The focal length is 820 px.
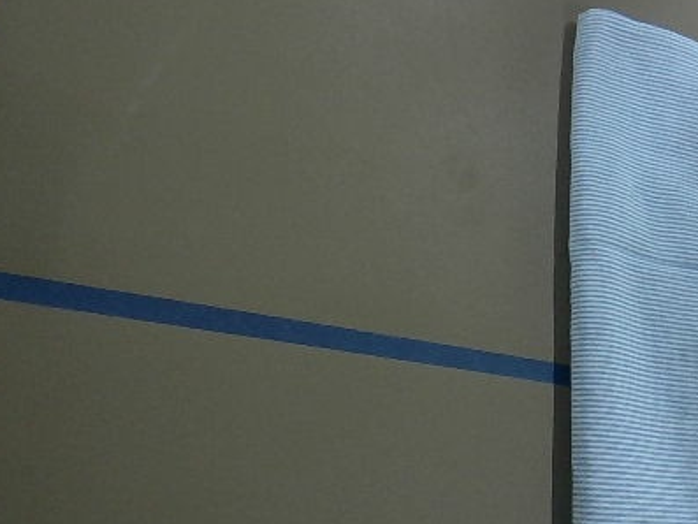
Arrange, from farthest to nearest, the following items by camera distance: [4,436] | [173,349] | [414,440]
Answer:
[414,440], [173,349], [4,436]

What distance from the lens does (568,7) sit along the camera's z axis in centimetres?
43.8

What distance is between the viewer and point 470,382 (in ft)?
1.211

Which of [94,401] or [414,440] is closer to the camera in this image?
[94,401]

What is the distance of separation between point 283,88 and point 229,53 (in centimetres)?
2.8

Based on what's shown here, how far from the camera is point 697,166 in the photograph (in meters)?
0.444

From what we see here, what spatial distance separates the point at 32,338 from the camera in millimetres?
309

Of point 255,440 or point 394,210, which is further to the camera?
point 394,210

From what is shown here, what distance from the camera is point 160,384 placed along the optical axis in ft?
1.054

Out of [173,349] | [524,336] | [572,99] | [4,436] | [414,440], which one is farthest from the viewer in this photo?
[572,99]

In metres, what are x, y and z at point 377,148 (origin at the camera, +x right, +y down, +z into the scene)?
(0.013, -0.052, 0.376)

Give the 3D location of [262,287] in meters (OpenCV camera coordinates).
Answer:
(-0.036, 0.011, 0.344)

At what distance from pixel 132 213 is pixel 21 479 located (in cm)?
10.5

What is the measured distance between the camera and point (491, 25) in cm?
41.5

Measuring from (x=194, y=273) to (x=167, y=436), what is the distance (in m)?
0.064

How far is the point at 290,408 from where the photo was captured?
0.337 meters

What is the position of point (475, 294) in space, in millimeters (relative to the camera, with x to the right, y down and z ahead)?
(59, 15, 379)

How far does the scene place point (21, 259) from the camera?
1.027ft

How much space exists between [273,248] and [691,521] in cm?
23.8

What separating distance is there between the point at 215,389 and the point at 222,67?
13.8 centimetres

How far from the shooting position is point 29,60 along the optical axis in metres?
0.329

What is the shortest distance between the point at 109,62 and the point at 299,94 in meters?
0.081
